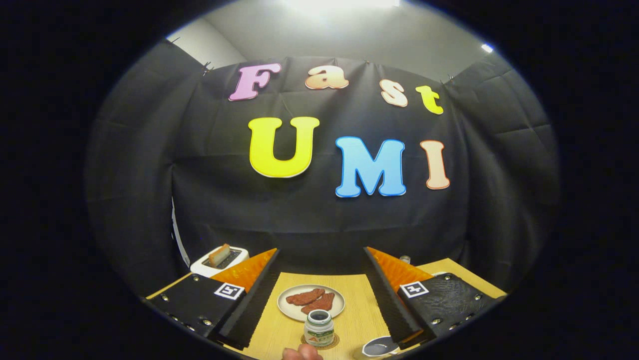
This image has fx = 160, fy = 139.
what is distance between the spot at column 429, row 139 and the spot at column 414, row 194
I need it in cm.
35.9
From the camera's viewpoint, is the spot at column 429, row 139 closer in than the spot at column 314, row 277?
No.
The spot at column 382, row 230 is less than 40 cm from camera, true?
No.
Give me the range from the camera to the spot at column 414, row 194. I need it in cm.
68.5
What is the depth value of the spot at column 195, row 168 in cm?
60.2
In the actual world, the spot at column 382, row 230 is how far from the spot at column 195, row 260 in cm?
99.7
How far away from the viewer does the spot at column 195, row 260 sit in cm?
59.7
